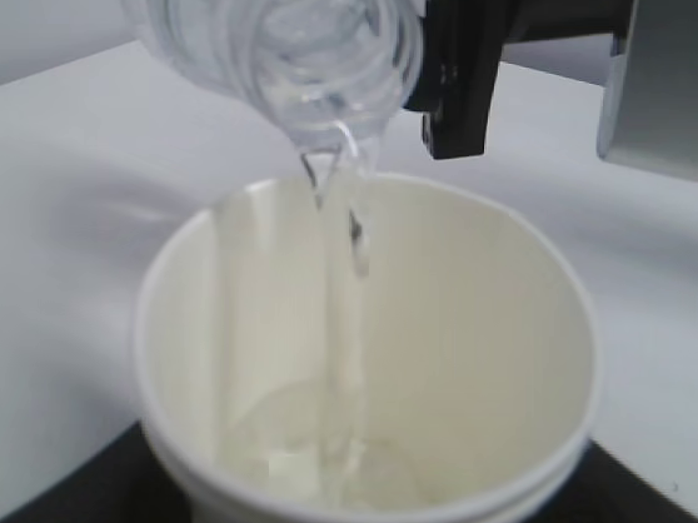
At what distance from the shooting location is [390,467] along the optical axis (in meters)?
0.16

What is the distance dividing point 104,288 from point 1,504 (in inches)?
3.90

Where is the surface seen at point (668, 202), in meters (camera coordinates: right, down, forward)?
(0.196, -0.036, 0.380)

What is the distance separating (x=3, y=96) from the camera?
1.309 ft

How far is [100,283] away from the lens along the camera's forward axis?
0.26m

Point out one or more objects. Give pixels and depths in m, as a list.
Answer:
- cup (474, 353): 0.130 m

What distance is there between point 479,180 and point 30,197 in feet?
0.81

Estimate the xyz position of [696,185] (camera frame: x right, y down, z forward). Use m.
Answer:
(0.228, -0.050, 0.407)

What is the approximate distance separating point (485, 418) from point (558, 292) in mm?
36

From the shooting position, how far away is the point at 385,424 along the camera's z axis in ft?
0.53

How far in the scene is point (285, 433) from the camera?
0.15 meters

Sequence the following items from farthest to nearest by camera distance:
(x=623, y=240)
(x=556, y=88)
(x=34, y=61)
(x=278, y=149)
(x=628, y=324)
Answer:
(x=556, y=88), (x=34, y=61), (x=278, y=149), (x=623, y=240), (x=628, y=324)

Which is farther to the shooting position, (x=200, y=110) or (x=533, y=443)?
(x=200, y=110)

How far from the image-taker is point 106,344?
22.9 cm

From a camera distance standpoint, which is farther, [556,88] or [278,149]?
[556,88]

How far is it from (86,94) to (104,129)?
0.06 m

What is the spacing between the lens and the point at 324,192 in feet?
0.40

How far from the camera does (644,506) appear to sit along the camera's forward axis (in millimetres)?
82
